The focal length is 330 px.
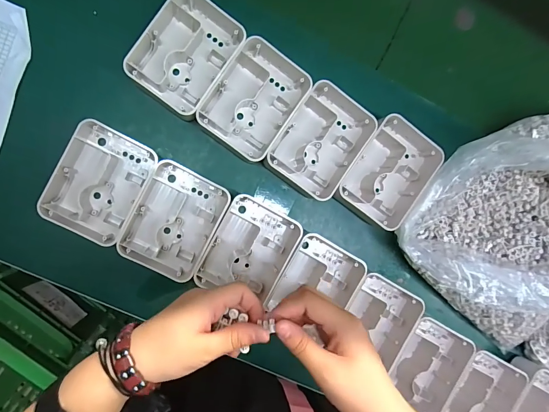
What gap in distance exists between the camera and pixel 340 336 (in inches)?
9.90

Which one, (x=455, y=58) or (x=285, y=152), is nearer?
(x=285, y=152)

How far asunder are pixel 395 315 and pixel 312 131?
28.2 centimetres

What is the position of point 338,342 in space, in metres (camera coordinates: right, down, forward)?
(0.046, 0.101, 0.250)

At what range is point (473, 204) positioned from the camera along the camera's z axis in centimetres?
48.0

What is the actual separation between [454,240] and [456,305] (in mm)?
97

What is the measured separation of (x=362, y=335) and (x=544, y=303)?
12.65 inches

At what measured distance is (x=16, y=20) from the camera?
35.9 cm

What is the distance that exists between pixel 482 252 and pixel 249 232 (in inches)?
12.29

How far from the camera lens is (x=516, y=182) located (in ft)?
1.602

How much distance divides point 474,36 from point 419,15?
88mm

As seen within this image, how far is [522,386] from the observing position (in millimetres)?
497

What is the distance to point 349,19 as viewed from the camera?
50.3 centimetres

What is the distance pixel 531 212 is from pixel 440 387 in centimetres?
27.6

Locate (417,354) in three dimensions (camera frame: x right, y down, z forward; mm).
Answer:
(201, 211, 491)

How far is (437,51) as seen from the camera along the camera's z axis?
498 millimetres

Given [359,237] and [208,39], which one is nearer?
[208,39]

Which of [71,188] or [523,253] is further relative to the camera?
[523,253]

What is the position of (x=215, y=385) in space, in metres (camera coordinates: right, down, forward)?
(-0.070, 0.210, 0.380)

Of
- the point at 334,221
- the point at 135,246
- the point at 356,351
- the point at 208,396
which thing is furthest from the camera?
the point at 334,221

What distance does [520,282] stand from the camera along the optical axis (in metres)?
0.439

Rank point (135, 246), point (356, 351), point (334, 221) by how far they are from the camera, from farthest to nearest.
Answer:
point (334, 221) → point (135, 246) → point (356, 351)

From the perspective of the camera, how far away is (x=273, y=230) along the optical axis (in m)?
0.449
